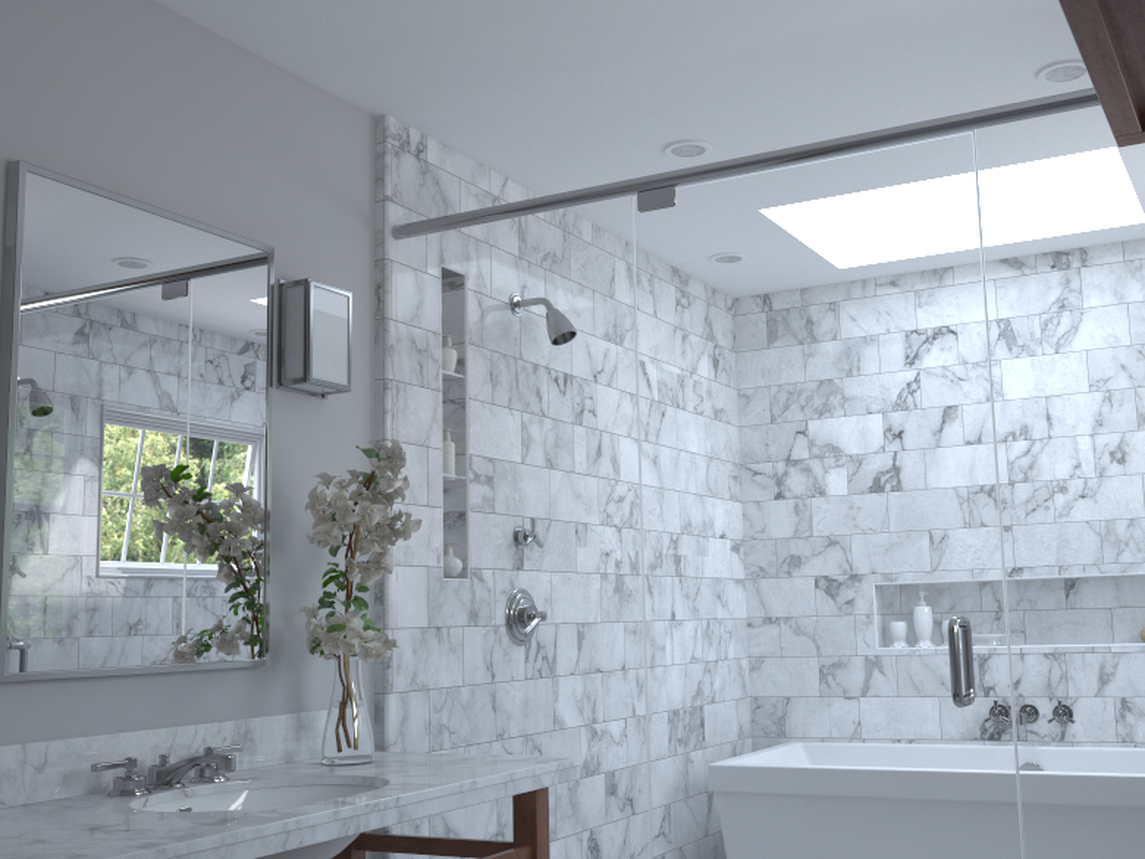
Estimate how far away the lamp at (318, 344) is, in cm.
316.3
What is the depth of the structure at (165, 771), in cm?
258.1
